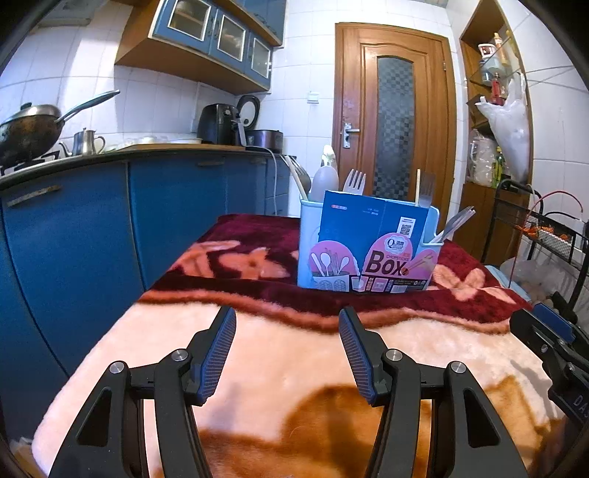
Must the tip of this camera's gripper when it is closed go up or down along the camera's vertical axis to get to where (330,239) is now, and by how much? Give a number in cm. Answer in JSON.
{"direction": "up", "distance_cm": 4.8}

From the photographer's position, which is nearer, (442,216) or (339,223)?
(339,223)

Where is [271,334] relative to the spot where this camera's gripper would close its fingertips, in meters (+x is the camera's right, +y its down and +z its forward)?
(-0.016, 0.039, 0.062)

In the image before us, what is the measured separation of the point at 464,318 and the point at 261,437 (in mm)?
250

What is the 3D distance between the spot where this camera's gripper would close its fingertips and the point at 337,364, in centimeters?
7.4

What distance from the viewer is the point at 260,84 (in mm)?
1269

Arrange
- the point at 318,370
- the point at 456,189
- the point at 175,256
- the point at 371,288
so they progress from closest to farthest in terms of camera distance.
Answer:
the point at 318,370 < the point at 371,288 < the point at 175,256 < the point at 456,189

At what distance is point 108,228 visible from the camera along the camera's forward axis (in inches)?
17.82

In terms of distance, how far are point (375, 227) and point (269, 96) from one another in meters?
1.676

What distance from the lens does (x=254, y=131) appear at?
1.324m

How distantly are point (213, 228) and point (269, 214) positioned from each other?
0.953 m

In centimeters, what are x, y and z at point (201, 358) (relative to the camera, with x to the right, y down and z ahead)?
(-3.3, 4.0, 7.4)

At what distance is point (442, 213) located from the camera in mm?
1290

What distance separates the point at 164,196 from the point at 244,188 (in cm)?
49.5

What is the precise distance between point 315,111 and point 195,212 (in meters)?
1.158

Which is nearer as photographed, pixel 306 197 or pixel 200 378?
pixel 200 378

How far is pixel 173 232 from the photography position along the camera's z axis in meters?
0.693

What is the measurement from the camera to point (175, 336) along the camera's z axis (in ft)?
0.578

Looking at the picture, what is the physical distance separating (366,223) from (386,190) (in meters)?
1.355

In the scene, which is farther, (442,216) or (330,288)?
(442,216)

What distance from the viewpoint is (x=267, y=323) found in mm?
207

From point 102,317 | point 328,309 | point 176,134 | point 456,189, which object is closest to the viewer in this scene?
point 328,309

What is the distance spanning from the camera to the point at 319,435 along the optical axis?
10.5 centimetres

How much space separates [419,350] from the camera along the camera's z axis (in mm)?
169

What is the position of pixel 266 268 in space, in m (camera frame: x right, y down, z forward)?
(-0.033, 0.024, 0.325)

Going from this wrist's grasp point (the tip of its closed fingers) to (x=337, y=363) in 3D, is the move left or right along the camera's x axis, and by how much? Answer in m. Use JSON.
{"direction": "right", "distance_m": 0.039}

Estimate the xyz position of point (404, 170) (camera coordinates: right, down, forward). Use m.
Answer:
(0.764, -0.542, 1.304)
